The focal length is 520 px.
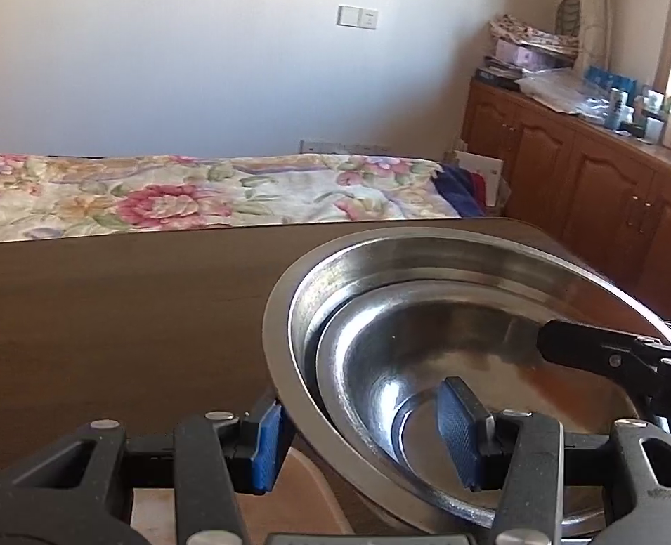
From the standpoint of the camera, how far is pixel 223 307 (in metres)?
0.382

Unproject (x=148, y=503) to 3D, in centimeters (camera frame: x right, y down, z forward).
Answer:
(-8.9, 10.7, 21.7)

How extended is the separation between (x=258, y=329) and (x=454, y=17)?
2.200m

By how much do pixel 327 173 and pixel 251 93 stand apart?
2.797ft

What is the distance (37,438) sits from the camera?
0.810 ft

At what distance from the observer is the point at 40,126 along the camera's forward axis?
1.877 meters

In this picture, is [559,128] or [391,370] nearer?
[391,370]

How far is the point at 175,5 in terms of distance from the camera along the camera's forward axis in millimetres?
1818

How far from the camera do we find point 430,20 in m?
2.112

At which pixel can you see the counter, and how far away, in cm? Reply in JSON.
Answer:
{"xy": [52, 331], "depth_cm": 32.9}

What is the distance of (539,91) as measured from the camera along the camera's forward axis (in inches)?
72.76

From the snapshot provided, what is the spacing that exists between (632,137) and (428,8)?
1.066 metres

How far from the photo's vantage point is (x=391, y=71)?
2186 millimetres

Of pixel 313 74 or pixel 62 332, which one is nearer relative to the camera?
pixel 62 332

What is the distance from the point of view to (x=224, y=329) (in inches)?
14.17

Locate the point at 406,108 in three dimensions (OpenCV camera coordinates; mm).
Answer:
(316, -747, 2291)

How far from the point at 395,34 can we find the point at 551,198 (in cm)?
98.3
